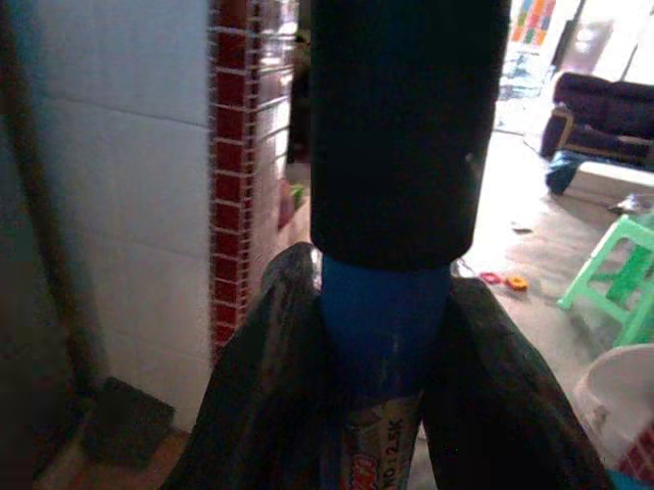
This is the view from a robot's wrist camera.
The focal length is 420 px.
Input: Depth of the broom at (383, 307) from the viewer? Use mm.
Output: 62
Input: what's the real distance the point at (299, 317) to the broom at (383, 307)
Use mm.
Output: 13
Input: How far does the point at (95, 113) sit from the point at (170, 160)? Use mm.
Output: 144
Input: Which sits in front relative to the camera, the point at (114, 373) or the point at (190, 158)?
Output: point at (190, 158)
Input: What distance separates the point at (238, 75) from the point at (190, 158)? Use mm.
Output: 160
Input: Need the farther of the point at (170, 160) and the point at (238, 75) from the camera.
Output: point at (170, 160)
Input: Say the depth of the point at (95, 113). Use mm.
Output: 666
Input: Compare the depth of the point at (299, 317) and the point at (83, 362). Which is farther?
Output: point at (83, 362)
